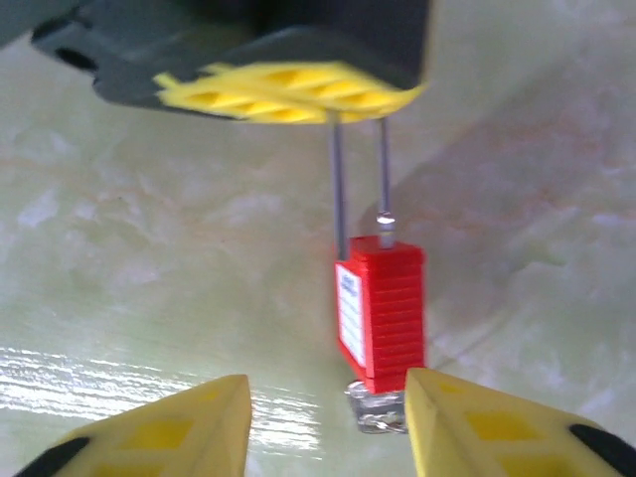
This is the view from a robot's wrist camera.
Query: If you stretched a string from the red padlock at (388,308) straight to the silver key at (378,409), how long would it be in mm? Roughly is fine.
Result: ~61 mm
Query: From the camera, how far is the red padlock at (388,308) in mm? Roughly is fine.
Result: ~119 mm
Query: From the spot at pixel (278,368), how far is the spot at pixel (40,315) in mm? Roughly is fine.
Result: ~86 mm
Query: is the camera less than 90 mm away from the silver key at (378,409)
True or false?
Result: false
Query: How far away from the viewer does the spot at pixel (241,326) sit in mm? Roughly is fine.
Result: ~148 mm
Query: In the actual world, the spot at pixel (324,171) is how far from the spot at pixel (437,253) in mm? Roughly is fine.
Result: ~60 mm
